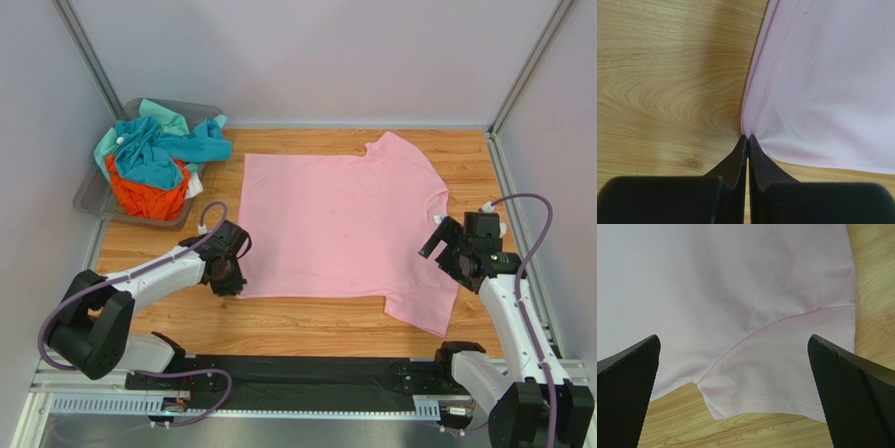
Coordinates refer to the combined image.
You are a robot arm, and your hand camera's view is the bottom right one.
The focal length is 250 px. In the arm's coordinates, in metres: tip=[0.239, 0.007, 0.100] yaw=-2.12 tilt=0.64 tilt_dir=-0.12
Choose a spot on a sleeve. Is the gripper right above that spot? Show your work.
Sleeve: pixel (782, 367)
Where the gripper would land: (764, 298)
Error right in the picture ≈ 0.019 m
Error up in the picture ≈ -0.069 m
Picture right, in the arm's axes = (cos(yaw), sin(yaw)) = (cos(-2.12), sin(-2.12)) = (-0.522, -0.853)
Picture up, in the arm's axes = (-sin(yaw), cos(yaw)) = (0.853, -0.522)
Move = error right × picture right + error up × picture up = 0.019 × (-0.522, -0.853) + (-0.069) × (0.853, -0.522) = (-0.069, 0.020) m
Target = tip + move = (0.239, 0.007) + (-0.069, 0.020) = (0.170, 0.027) m
Distance to move = √((-0.069)² + 0.020²) = 0.072 m
Lined up (within 0.02 m)? 0.072 ≥ 0.02, so no
